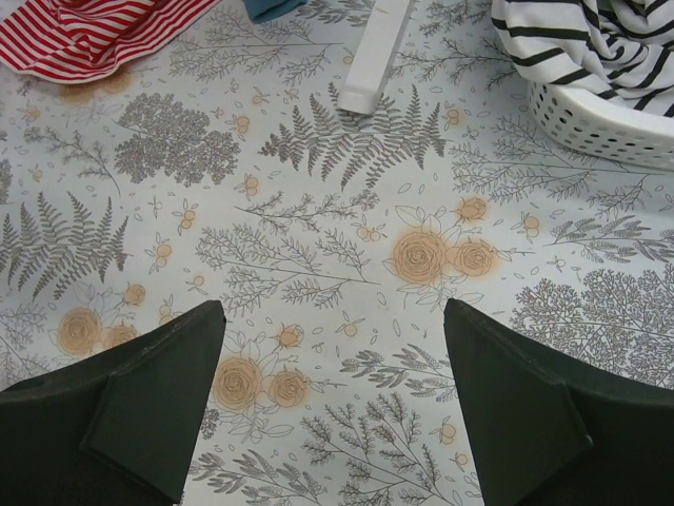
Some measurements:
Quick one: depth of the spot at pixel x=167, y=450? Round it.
About 10 centimetres.
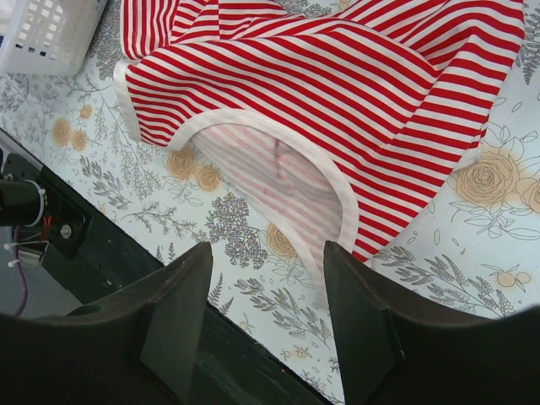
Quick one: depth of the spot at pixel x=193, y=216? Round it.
About 36 centimetres.
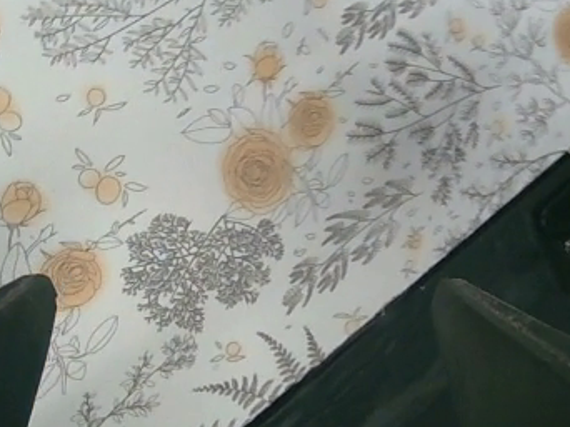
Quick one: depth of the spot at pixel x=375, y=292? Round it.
About 37 centimetres.
